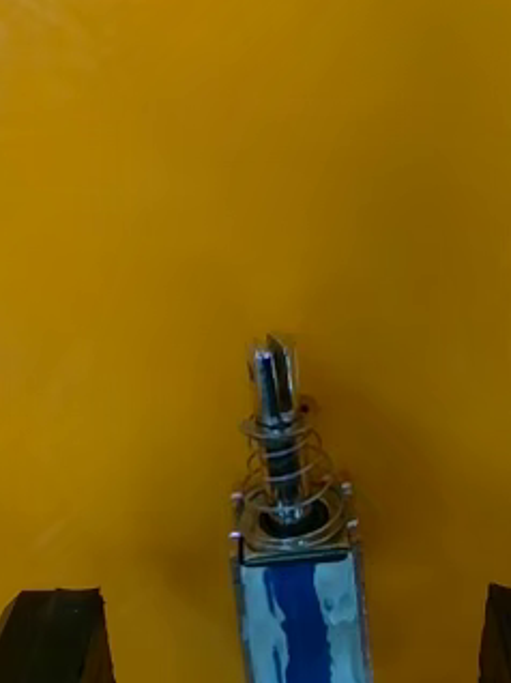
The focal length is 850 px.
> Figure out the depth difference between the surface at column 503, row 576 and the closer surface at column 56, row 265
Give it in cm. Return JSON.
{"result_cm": 2.3}
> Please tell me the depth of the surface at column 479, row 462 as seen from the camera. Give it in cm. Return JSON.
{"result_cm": 11.5}
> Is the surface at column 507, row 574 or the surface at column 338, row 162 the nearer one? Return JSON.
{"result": "surface at column 338, row 162"}
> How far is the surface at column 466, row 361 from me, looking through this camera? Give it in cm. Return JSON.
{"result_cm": 10.8}
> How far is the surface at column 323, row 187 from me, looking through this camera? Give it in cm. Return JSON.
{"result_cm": 9.7}
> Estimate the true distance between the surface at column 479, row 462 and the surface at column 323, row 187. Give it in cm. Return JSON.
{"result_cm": 4.4}
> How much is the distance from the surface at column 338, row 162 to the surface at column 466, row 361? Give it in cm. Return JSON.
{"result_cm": 3.2}
